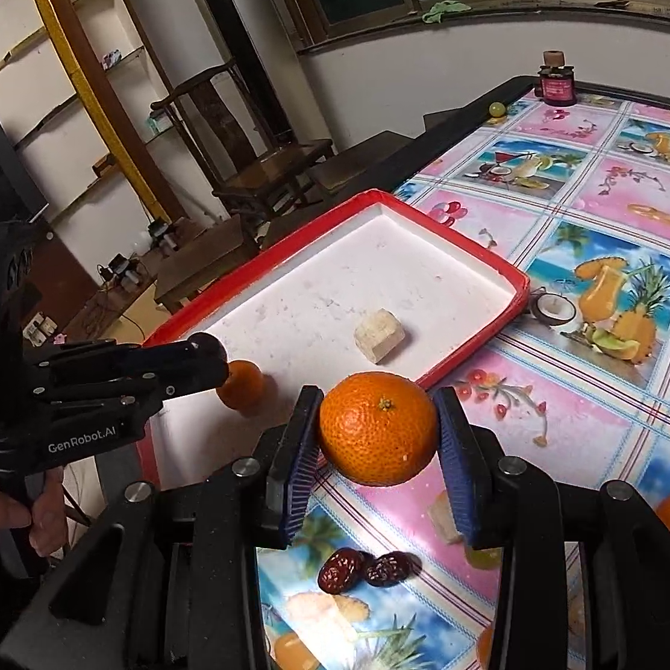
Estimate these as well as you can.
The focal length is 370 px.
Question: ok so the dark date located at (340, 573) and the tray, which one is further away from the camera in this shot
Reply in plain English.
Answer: Between the dark date located at (340, 573) and the tray, the more distant from the lens is the tray.

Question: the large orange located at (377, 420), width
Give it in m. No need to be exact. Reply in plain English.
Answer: The width across the large orange located at (377, 420) works out to 0.03m.

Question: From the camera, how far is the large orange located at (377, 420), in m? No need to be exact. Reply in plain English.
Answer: The camera depth at the large orange located at (377, 420) is 0.10m.

